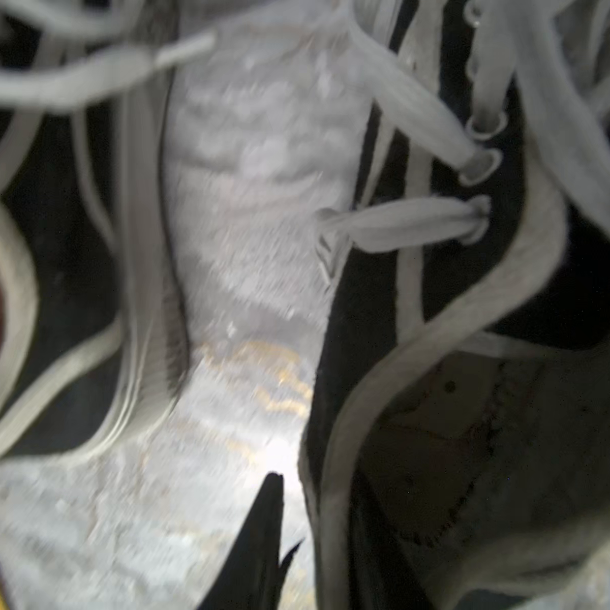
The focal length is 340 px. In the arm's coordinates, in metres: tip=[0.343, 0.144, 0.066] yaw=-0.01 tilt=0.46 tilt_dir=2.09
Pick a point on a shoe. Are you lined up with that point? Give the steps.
Shoe: at (18, 263)
Spot straight below the gripper: (318, 492)
Error right in the picture: about -0.084 m
Error up in the picture: about 0.059 m
Picture right, in the arm's axes = (cos(yaw), sin(yaw)) = (cos(-0.01), sin(-0.01)) = (1.000, -0.010)
Picture up, in the arm's axes = (-sin(yaw), cos(yaw)) = (0.010, 1.000)
Move = error right * picture right + error up * picture up = -0.084 * (1.000, -0.010) + 0.059 * (0.010, 1.000) = (-0.083, 0.060) m
Target = tip + move = (0.343, 0.144) + (-0.083, 0.060) = (0.260, 0.204) m
Length of the move = sqrt((-0.083)^2 + 0.060^2) = 0.102 m
Lined up (within 0.02 m)? 0.102 >= 0.02, so no
